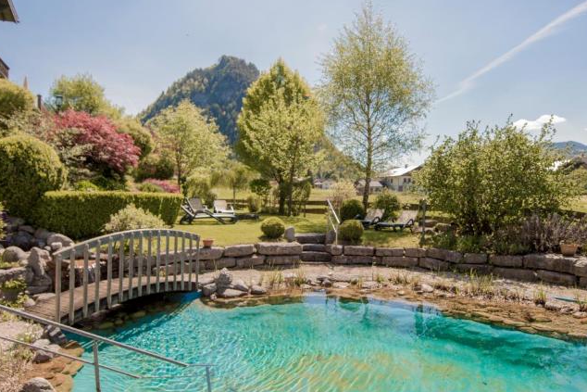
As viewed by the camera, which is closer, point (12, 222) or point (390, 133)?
point (12, 222)

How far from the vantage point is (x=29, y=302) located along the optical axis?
676cm

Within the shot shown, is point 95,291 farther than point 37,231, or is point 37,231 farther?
point 37,231

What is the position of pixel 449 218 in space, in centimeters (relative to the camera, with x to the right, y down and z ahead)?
(513, 69, 1347)

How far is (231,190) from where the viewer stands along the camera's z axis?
2756cm

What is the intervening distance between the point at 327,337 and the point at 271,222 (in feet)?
20.2

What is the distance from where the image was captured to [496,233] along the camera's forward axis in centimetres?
1172

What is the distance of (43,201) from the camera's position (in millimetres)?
9710

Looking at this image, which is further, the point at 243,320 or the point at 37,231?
the point at 37,231

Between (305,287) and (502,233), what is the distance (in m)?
5.93

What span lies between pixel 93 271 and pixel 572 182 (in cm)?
1305

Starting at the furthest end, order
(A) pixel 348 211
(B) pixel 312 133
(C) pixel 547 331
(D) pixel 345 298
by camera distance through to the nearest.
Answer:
(B) pixel 312 133 > (A) pixel 348 211 > (D) pixel 345 298 > (C) pixel 547 331

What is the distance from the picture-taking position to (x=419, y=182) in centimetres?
1334

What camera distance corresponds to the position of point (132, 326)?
24.1 feet

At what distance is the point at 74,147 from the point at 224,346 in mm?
9046

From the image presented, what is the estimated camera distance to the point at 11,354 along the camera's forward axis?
202 inches

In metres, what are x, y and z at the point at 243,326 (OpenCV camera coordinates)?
(-0.93, 2.40, 7.59)

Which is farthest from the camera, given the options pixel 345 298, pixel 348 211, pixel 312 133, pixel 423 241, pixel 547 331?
pixel 312 133

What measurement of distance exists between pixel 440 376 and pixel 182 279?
5400 millimetres

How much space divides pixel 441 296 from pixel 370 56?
39.7 ft

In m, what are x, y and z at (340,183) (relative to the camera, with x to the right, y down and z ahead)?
(2.17, -0.62, 18.97)

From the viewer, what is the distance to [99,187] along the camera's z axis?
1285 cm

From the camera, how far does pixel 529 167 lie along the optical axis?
38.5ft
